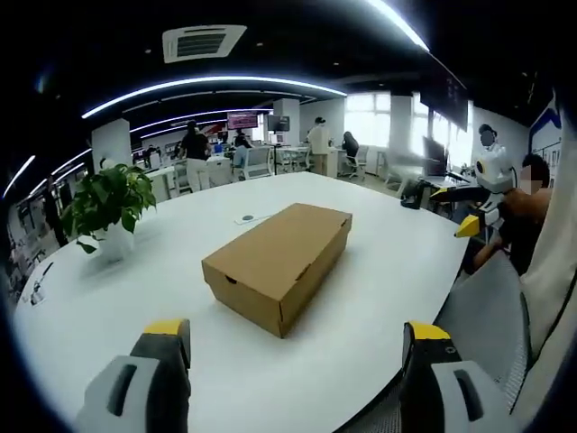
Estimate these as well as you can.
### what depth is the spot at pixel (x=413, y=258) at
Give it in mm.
423 mm

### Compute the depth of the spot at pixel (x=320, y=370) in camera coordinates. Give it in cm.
21 cm

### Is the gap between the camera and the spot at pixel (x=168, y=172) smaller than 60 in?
no

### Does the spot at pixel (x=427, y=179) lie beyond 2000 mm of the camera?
no

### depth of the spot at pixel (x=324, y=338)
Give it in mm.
255 mm

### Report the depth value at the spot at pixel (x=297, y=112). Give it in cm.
558 cm

